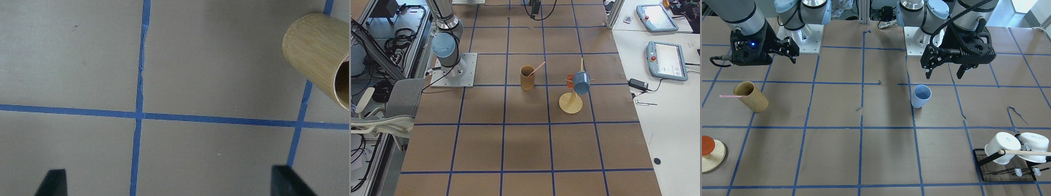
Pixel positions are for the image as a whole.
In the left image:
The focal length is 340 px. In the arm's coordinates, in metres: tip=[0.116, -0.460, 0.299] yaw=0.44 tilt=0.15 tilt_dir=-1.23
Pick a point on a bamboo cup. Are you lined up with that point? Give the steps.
Bamboo cup: at (328, 60)
Spot straight below the gripper: (153, 37)
Error right in the image ~ 0.177 m
Error up in the image ~ -0.004 m
Image right, in the arm's axes = (cos(yaw), sin(yaw)) = (cos(0.44), sin(0.44)) = (0.905, 0.426)
Image up, in the arm's axes = (-sin(yaw), cos(yaw)) = (-0.426, 0.905)
Move = error right * image right + error up * image up = 0.177 * (0.905, 0.426) + (-0.004) * (-0.426, 0.905) = (0.162, 0.072) m
Goal = tip + move = (0.116, -0.460) + (0.162, 0.072) = (0.278, -0.388) m
Length of the move = sqrt(0.162**2 + 0.072**2) = 0.177 m
Lined up (within 0.02 m)? 0.177 >= 0.02, so no
